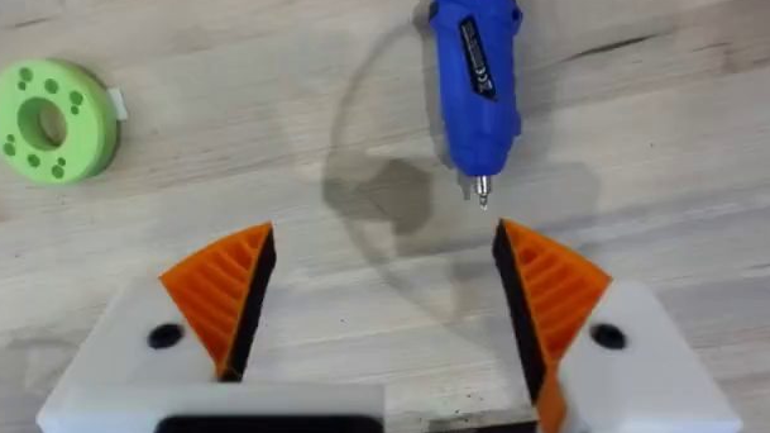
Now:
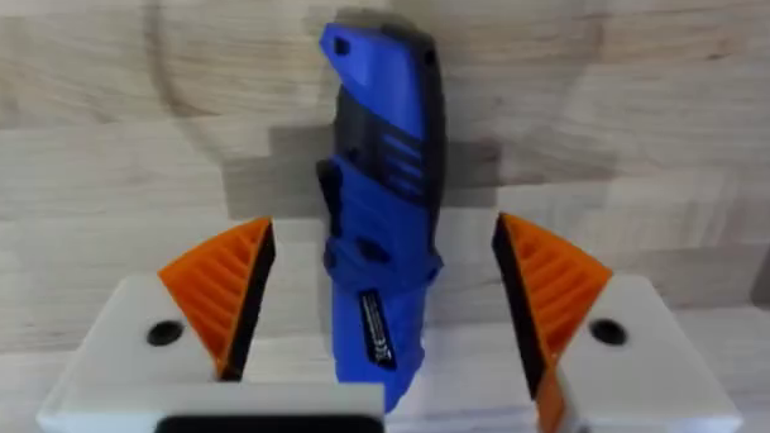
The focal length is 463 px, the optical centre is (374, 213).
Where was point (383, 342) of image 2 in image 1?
[483, 71]
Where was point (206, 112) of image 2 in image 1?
out of view
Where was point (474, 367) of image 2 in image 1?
[571, 160]
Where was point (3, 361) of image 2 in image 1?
[180, 192]
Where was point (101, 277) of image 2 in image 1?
[259, 96]
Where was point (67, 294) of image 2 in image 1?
[233, 116]
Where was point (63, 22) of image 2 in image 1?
out of view
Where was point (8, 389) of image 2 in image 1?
[180, 224]
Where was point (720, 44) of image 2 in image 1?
out of view
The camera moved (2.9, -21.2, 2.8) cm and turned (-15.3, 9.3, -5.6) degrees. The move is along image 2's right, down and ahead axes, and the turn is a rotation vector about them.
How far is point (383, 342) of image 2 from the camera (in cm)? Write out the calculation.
In image 1: (483, 71)
Lens distortion: small
With the camera's turn undone = (483, 71) rotated by (15.3, -9.3, 5.6) degrees = (435, -64)
Parallax in y = -64 - 342 = -406 px
Pixels from centre = -64 - 213 = -277 px
Depth = (focal length × move down - pixels from centre × move ahead) / parallax = (463 × (-21.2) - (-277) × 2.8) / (-406) = (-9815.6 - (-775.6)) / (-406) = -9040 / (-406) = 22.3 cm
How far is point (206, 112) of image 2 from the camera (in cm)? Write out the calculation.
In image 1: out of view, so can't triangulate
Estimated depth ≈ 21.2 cm
